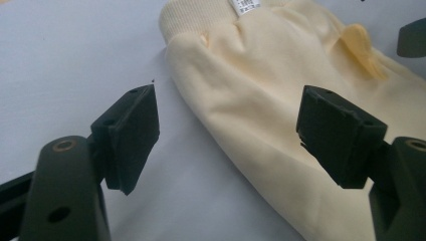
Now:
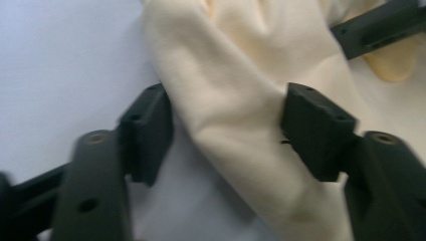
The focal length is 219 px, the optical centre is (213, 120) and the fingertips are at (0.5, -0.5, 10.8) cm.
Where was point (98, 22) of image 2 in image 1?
[135, 53]
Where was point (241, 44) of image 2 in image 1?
[231, 60]
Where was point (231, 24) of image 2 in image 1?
[221, 48]
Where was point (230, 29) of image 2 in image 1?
[221, 51]
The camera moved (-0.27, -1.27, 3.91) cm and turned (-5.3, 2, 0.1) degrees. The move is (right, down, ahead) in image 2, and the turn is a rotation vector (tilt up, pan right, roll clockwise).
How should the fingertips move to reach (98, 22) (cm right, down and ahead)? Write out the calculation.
In image 1: (135, 53)
Lens distortion: small
With the camera's turn undone = (135, 53) rotated by (5.3, -2, -0.1) degrees = (123, 29)
Shift in x = 123 - 98 = 25 px
Pixels from centre = 123 - 213 = -90 px
Depth = (focal length * move right - pixels from centre * move ahead) / shift = (219 * (-0.27) - (-90) * 3.91) / 25 = (-59.13 - (-351.9)) / 25 = 292.77 / 25 = 11.7 cm
Right of the camera = (x - centre x) * depth / focal length = (98 - 213) * 11.7 / 219 = -6.1 cm
Down from the camera = (y - centre y) * depth / focal length = (22 - 120) * 11.7 / 219 = -5.2 cm
Offset = (right, down, depth) - fingertips = (-6.1, -5.2, 11.7) - (0.5, -0.5, 10.8) = (-6.6, -4.7, 0.9) cm
Would closing now pinch that exact spot? no
